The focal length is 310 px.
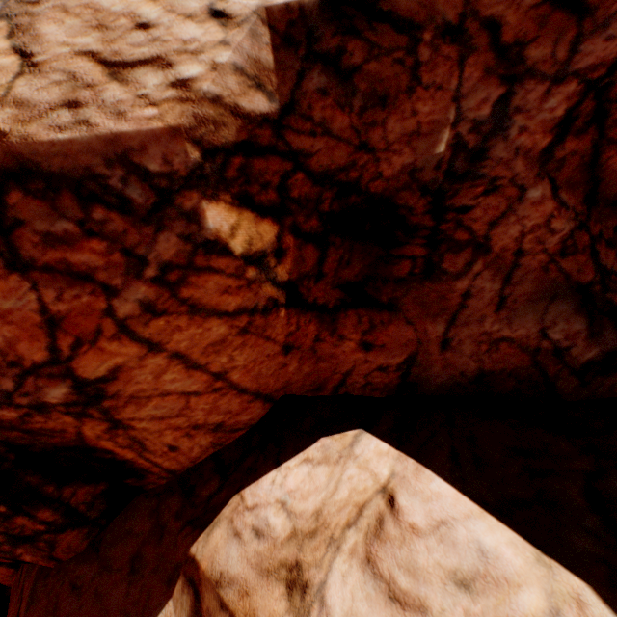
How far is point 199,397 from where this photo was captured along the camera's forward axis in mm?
4156

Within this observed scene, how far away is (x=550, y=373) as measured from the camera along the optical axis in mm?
4234

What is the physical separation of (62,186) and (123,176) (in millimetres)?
615

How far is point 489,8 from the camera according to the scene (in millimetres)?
3955

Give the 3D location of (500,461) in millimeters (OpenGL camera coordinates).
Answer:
(2170, -1724, -3480)

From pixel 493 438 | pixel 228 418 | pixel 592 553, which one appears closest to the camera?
pixel 592 553

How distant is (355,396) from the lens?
15.9 feet

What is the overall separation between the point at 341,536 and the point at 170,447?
272 centimetres

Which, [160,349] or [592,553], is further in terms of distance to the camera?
[160,349]

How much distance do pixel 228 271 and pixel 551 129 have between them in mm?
4443

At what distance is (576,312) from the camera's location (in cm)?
414

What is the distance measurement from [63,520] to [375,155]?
6881 mm

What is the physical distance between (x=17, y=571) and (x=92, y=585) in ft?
9.85

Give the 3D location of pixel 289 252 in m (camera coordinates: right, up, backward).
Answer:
(-0.24, 0.73, -3.97)

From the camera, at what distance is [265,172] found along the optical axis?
3717 millimetres

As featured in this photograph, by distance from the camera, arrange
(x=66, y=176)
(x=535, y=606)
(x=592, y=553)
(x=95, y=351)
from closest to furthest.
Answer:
1. (x=535, y=606)
2. (x=592, y=553)
3. (x=66, y=176)
4. (x=95, y=351)

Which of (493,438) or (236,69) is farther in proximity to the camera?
(493,438)

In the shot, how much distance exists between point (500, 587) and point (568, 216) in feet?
14.1

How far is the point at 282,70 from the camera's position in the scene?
12.6 feet

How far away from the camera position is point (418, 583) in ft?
8.73

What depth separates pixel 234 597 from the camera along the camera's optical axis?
10.8ft

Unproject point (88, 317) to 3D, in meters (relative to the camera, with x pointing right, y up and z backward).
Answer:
(-2.46, -0.10, -3.45)

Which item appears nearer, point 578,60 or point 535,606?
point 535,606
